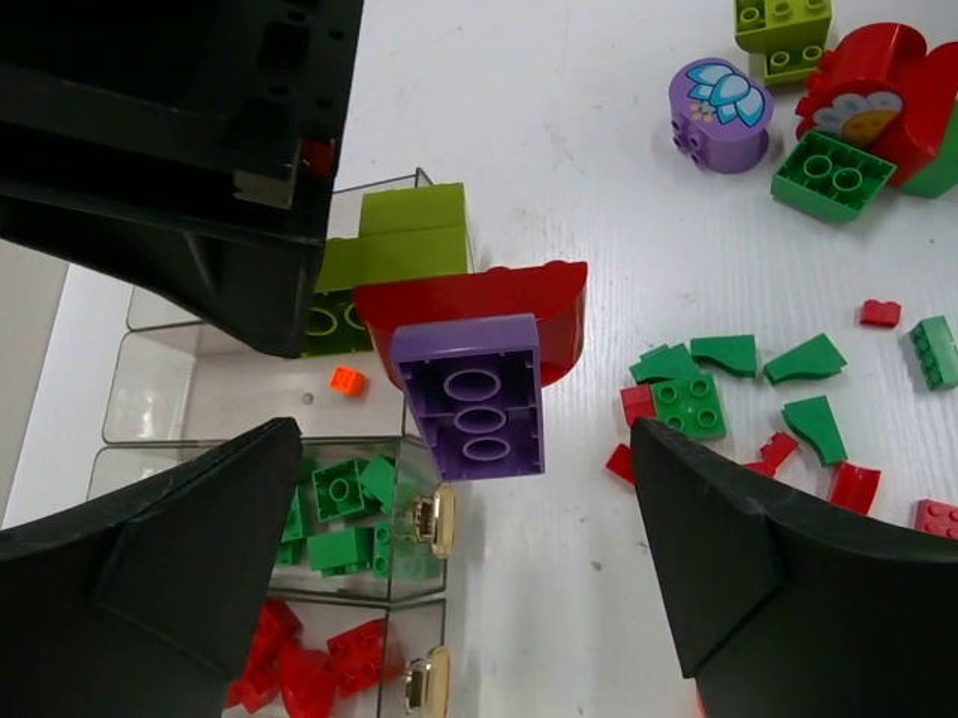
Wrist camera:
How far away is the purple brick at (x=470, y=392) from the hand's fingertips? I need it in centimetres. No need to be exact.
Roughly 1 cm.
